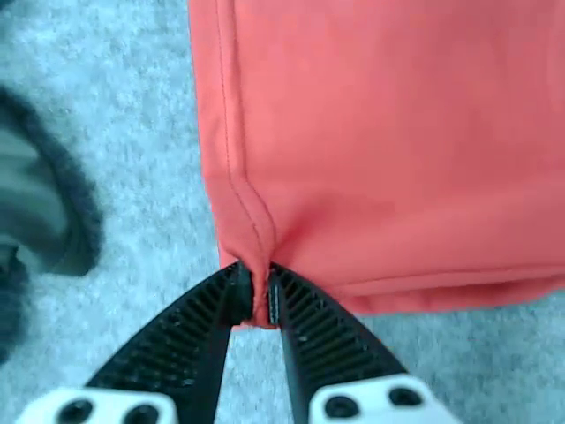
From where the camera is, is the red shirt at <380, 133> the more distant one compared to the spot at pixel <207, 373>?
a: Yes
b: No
a
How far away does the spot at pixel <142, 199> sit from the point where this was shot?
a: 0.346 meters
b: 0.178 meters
b
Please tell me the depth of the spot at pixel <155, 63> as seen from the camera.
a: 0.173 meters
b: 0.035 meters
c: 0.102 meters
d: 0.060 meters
a
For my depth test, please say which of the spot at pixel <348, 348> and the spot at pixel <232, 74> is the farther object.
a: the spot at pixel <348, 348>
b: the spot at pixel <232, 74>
b
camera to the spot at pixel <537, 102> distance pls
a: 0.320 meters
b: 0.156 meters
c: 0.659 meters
b
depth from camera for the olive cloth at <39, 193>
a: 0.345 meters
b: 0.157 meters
b
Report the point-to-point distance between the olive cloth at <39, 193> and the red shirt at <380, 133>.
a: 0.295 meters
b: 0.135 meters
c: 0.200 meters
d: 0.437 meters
b
